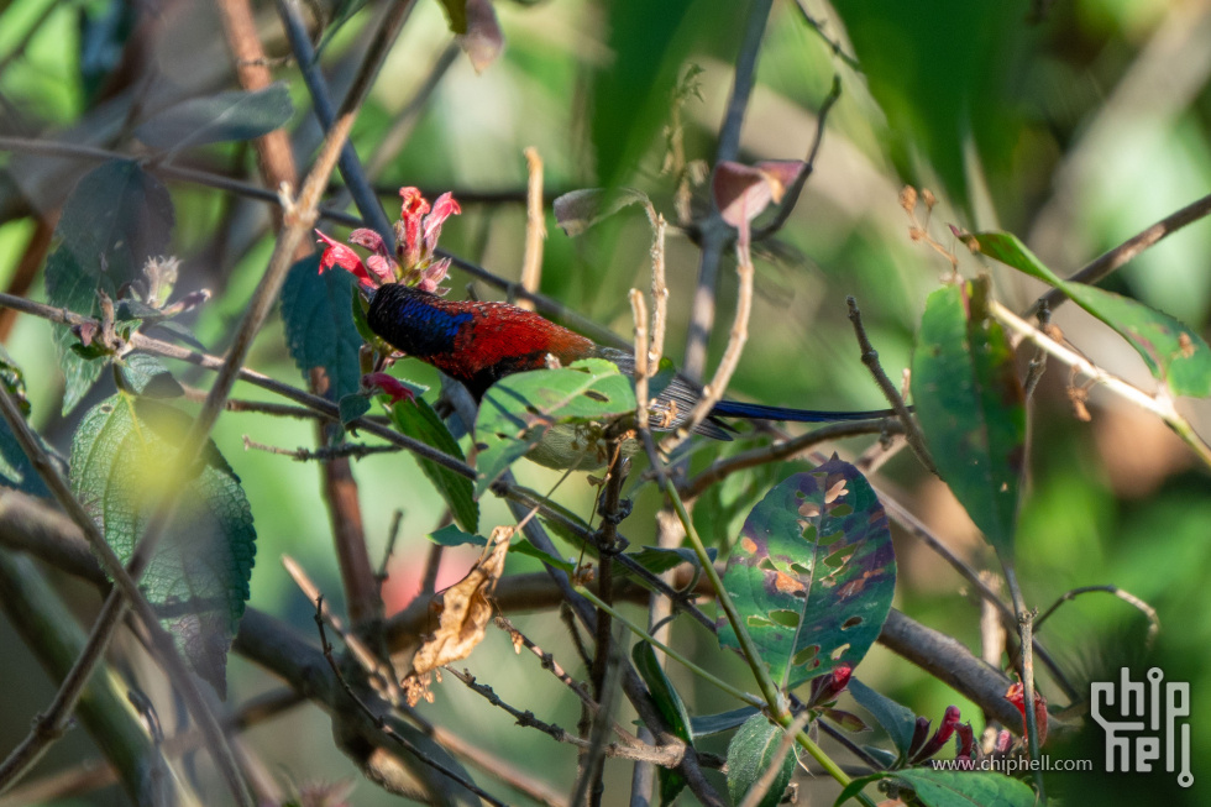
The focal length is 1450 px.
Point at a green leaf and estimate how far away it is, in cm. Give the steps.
Location: (193, 534)
Endpoints: (109, 398), (225, 690)
Span in pixels = √((225 − 109)² + (690 − 398)²) = 314 px
True span ≈ 8.3 cm
Depth = focal length × true span / span in pixels = 1450 × 8.3 / 314 = 38.3 cm
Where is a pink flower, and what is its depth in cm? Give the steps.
Location: (407, 246)
Endpoints: (320, 273), (461, 211)
Span in pixels = √((461 − 320)² + (273 − 211)²) = 154 px
True span ≈ 4.6 cm
Depth = focal length × true span / span in pixels = 1450 × 4.6 / 154 = 43.3 cm
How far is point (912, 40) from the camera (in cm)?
21.8
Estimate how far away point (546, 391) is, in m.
0.316
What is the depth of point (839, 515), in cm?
38.1
